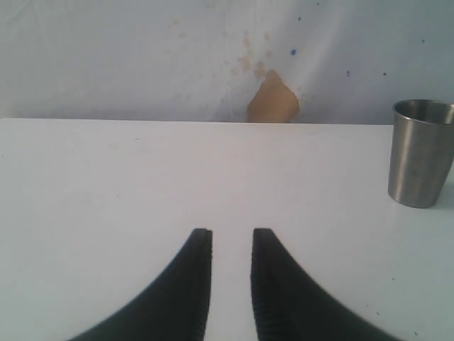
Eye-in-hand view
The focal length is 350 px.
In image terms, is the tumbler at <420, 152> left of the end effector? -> No
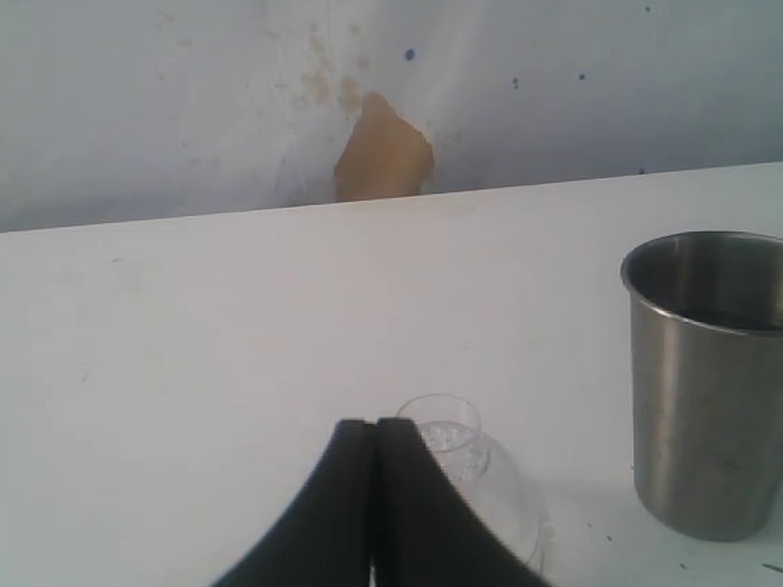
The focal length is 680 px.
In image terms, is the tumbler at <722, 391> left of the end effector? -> No
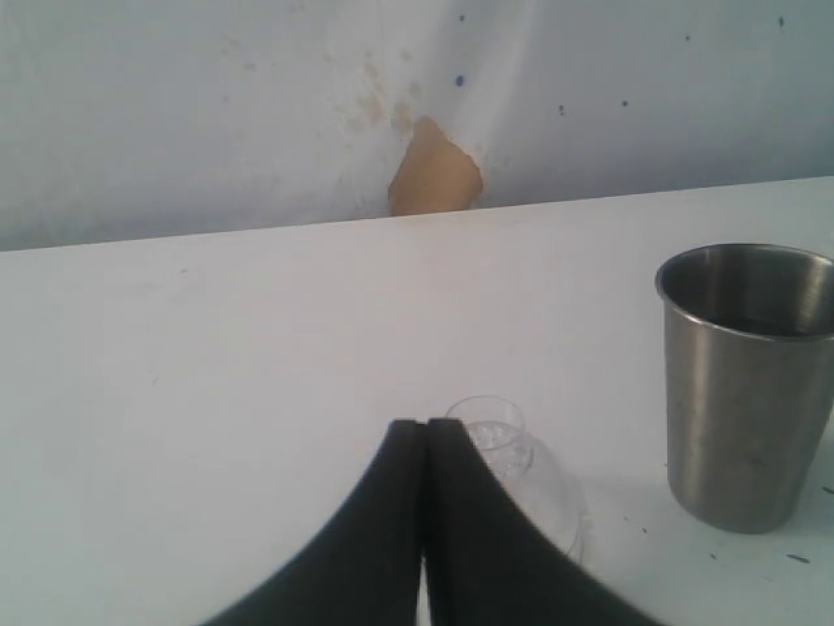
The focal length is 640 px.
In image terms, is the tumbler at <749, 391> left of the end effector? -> No
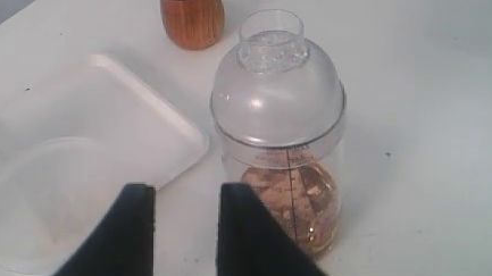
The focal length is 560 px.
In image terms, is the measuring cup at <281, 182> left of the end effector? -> No
